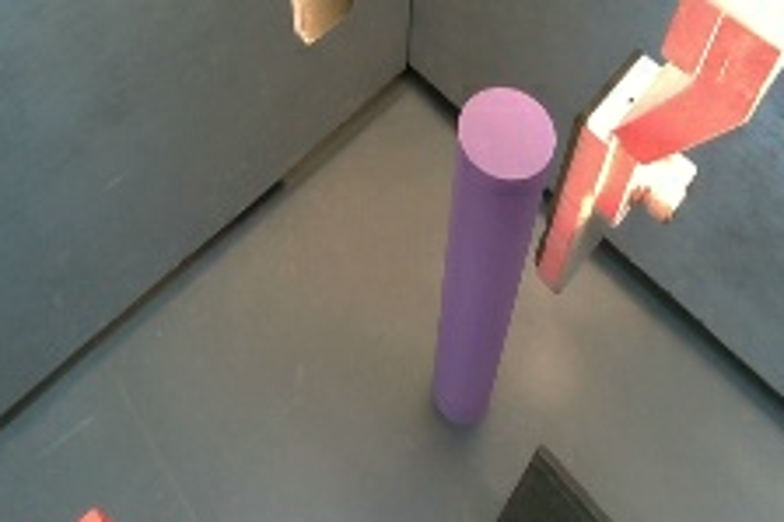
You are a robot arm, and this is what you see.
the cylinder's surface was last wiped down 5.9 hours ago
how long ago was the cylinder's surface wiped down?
5.9 hours ago
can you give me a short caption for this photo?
a robot's wrist view of a purple cylinder on a grey floor between dark walls.
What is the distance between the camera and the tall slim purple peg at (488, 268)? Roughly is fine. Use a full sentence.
The picture puts the tall slim purple peg at (488, 268) at a depth of 0.20 metres.
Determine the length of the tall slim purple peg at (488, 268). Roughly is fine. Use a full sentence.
Taking its longest dimension, the tall slim purple peg at (488, 268) measures about 0.15 metres.
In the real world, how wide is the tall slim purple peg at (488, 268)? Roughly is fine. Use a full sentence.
The span of the tall slim purple peg at (488, 268) from edge to edge is 0.03 metres.
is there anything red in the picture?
yes, there is
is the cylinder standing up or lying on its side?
it's standing upright.
